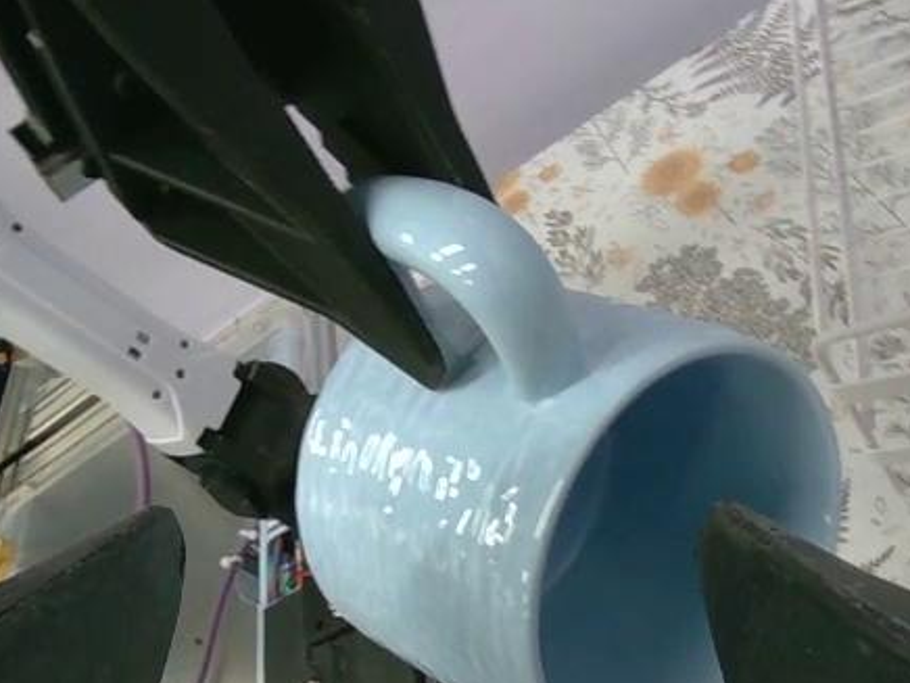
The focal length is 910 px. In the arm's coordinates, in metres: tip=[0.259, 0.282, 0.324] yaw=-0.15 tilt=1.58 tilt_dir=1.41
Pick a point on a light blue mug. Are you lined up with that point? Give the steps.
Light blue mug: at (506, 493)
Going straight down, the gripper lands at: (494, 559)
Gap right in the picture ≈ 0.006 m
Gap up in the picture ≈ 0.009 m
Picture right, in the arm's axes = (cos(yaw), sin(yaw)) = (cos(-0.15), sin(-0.15)) = (0.989, -0.149)
Picture up, in the arm's axes = (-sin(yaw), cos(yaw)) = (0.149, 0.989)
Move = gap right × picture right + gap up × picture up = 0.006 × (0.989, -0.149) + 0.009 × (0.149, 0.989) = (0.007, 0.008) m
Target = tip + move = (0.259, 0.282) + (0.007, 0.008) = (0.266, 0.290) m
Length of the move = √(0.007² + 0.008²) = 0.011 m
Lined up (within 0.02 m)? 0.011 < 0.02, so yes
